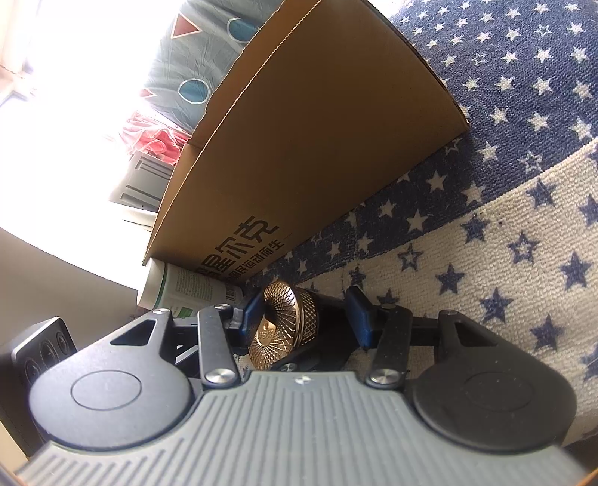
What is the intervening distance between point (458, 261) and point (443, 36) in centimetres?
22.9

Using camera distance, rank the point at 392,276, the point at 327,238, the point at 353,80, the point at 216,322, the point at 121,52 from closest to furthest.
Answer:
the point at 216,322, the point at 353,80, the point at 392,276, the point at 327,238, the point at 121,52

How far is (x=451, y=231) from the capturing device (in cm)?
13.9

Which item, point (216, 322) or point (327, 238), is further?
point (327, 238)

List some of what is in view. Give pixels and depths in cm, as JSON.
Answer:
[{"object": "star-print cloth", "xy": [504, 231], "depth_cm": 11.4}]

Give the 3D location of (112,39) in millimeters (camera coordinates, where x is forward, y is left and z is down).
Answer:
(1452, 1608, -1658)

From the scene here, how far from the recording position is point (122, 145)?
1974 millimetres

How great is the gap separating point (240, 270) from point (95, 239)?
1.072 metres

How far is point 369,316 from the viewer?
99 mm

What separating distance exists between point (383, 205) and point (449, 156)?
5.8cm

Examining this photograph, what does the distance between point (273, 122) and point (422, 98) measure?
0.084m

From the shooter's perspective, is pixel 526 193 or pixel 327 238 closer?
pixel 526 193

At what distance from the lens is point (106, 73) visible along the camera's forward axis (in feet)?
5.489

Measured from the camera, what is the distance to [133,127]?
1.919m

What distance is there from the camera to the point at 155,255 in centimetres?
24.4

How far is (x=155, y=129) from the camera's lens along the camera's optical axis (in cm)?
200.7

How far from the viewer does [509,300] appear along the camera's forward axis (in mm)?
100

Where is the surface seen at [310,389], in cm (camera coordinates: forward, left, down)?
(5.6, -0.1, 3.4)
